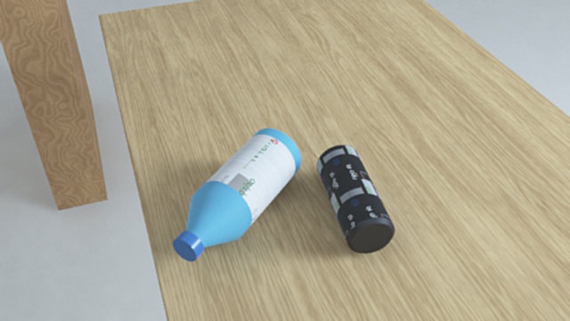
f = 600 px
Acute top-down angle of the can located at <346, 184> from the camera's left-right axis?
78°
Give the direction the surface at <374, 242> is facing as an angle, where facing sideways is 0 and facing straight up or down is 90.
0°
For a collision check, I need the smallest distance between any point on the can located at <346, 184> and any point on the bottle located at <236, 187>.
1.9 cm
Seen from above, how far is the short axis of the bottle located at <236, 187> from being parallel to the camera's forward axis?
60°
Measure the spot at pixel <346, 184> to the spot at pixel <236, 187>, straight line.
12.2 cm
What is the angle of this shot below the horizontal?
39°
